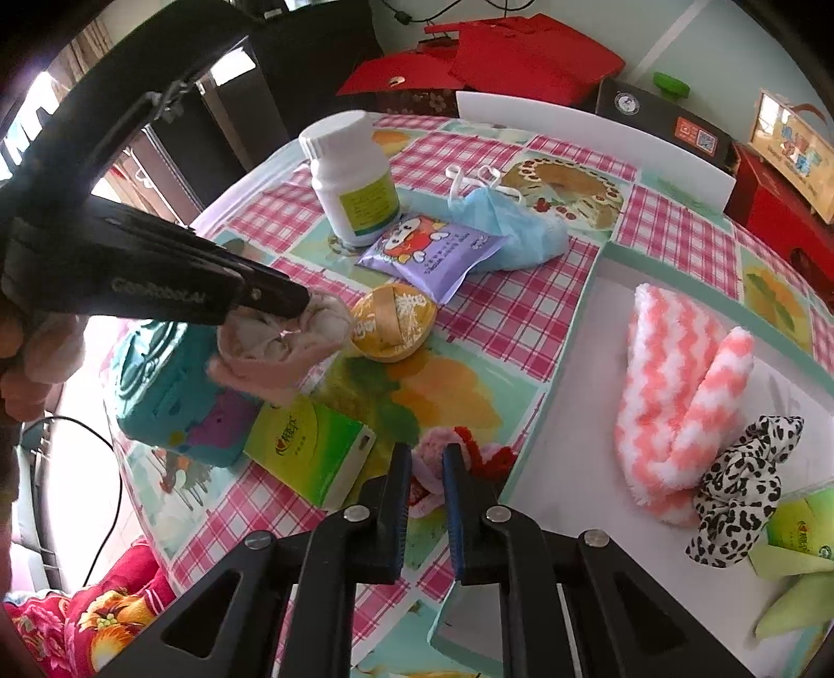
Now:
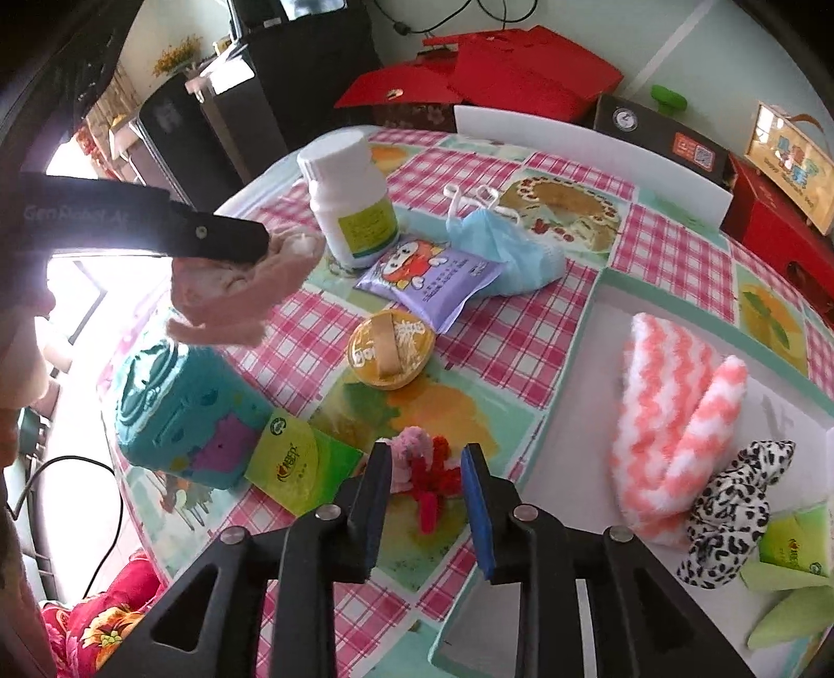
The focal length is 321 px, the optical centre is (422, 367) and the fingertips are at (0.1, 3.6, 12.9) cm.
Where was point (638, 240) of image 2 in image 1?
[641, 219]
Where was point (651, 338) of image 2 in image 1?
[655, 308]
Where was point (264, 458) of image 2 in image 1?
[263, 432]
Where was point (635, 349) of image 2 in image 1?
[639, 320]
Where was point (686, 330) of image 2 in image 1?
[690, 302]
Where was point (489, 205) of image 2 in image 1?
[491, 185]
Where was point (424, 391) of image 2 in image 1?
[425, 365]
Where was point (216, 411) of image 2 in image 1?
[214, 384]
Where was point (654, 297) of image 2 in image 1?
[658, 271]
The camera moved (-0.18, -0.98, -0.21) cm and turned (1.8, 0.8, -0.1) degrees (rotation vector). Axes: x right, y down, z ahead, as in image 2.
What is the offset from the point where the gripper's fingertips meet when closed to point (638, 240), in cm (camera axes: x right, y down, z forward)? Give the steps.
Match in image 1: (641, 219)
Lens distortion: too large to triangulate
Depth: about 21.7 cm
Right of the camera: about 18.8 cm
Down from the camera: about -11.2 cm
From the fingertips = (right, down, depth) - fingertips = (18.8, -11.2, 21.7) - (0.1, 3.6, 12.9) = (18.7, -14.8, 8.8) cm
Between the fingers? no
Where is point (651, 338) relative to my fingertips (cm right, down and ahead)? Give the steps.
Match in image 1: (655, 308)
Lens distortion: too large to triangulate
Depth: about 12.8 cm
Right of the camera: about 11.3 cm
Down from the camera: about -1.5 cm
From the fingertips = (right, down, depth) - fingertips = (11.3, -1.5, 12.8) - (0.1, 3.6, 12.9) = (11.2, -5.1, -0.1) cm
Between the fingers? no
